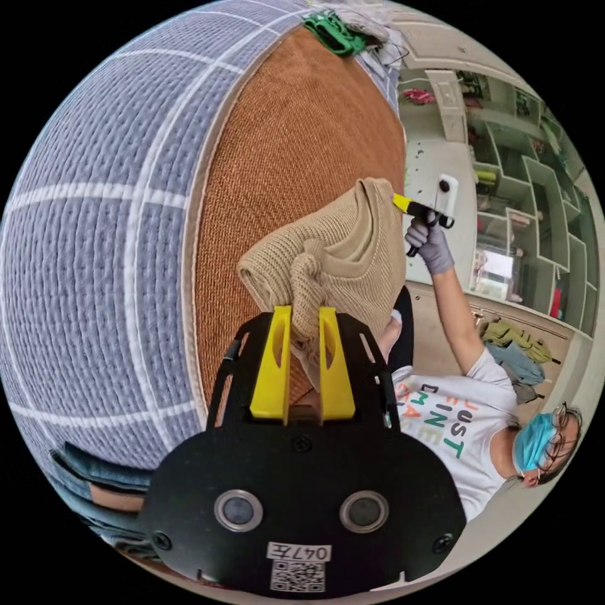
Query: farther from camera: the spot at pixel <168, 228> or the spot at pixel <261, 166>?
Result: spot at pixel <261, 166>
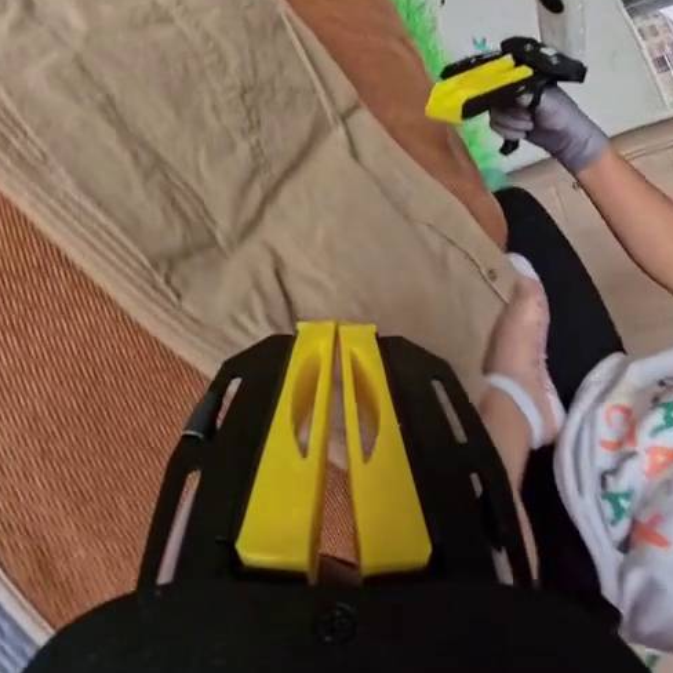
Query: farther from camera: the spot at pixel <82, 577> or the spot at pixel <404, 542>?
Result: spot at pixel <82, 577>
